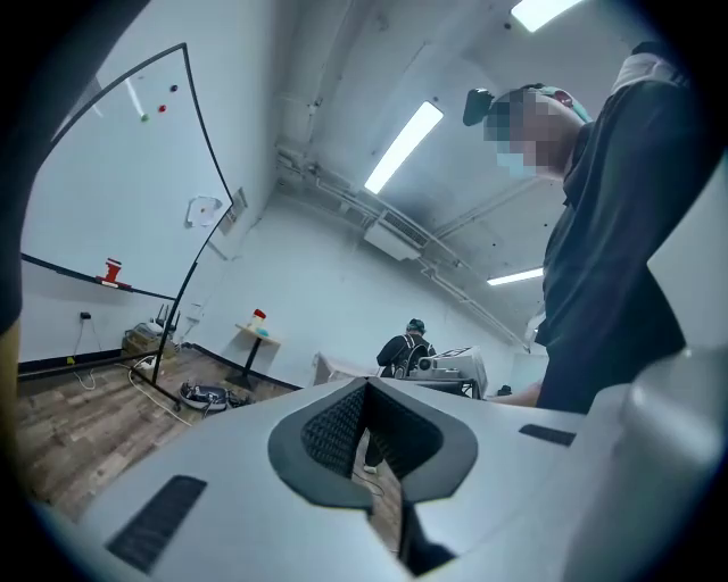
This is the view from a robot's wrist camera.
Measured from the camera, pixel [480, 202] is 1.94 m away.
In this image, the depth of pixel [389, 143] is roughly 1.59 m.
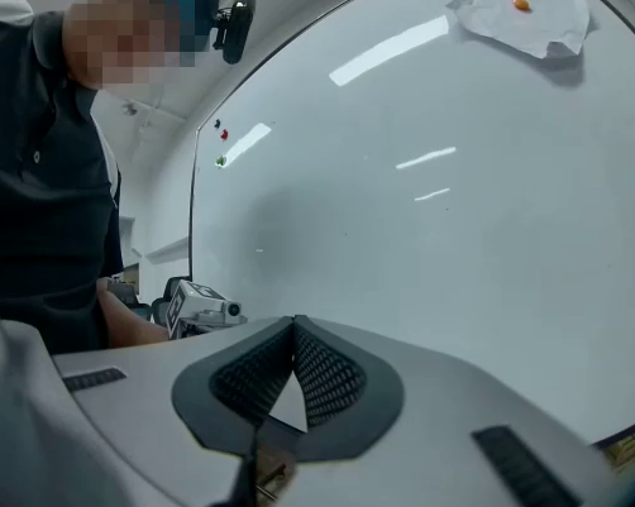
Measured from the camera, pixel [453, 190] is 0.19 m away.
In this image, the depth of pixel [343, 234] is roughly 0.27 m.
